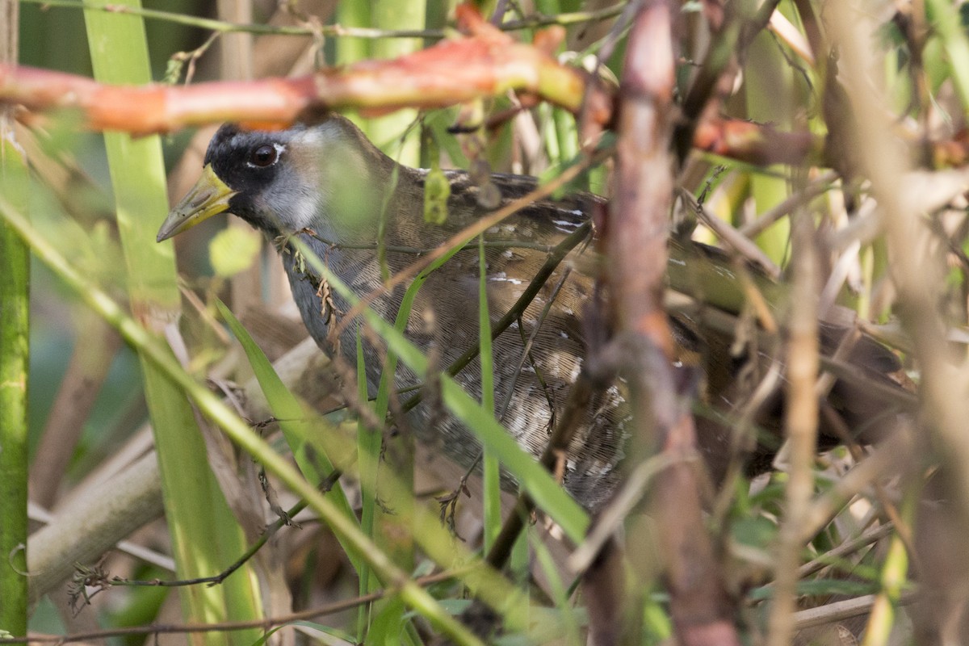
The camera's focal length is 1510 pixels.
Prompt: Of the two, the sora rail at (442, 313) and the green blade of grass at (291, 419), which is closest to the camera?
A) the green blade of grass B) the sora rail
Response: A)

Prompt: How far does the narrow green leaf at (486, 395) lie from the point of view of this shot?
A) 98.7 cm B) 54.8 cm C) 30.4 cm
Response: C)

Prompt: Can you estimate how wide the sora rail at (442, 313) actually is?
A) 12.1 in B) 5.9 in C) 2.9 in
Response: C)

